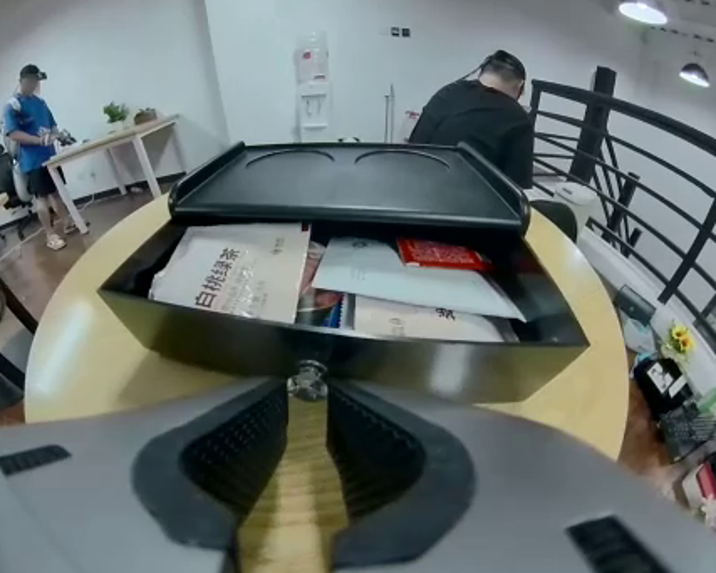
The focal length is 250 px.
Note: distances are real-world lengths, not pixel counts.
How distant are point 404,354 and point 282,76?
8.970ft

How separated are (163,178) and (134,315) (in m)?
3.156

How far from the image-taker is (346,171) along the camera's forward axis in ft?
0.619

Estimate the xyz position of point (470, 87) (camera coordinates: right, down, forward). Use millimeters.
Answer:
(460, -721, 778)

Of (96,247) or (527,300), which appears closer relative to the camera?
(527,300)

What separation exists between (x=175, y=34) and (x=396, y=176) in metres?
2.999

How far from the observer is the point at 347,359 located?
114mm

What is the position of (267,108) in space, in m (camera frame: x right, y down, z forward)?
(-0.821, -1.738, 1.986)

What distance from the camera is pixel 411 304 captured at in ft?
0.443

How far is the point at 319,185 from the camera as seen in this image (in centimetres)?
17.0

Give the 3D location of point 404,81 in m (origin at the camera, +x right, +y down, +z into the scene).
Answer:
(0.597, -2.139, 2.223)

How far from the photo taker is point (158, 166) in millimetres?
2056

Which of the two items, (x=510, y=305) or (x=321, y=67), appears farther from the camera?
(x=321, y=67)

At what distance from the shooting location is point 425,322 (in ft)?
0.437

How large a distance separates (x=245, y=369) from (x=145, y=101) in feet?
10.285

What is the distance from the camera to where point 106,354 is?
12.5 cm

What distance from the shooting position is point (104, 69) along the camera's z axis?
1.151 metres

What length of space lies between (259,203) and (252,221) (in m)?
0.014

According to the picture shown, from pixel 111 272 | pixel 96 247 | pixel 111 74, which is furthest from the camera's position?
pixel 111 74

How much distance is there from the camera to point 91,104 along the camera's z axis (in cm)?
130.1

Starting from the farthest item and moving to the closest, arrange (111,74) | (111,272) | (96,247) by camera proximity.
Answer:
(111,74)
(96,247)
(111,272)

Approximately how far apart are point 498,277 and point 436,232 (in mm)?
49
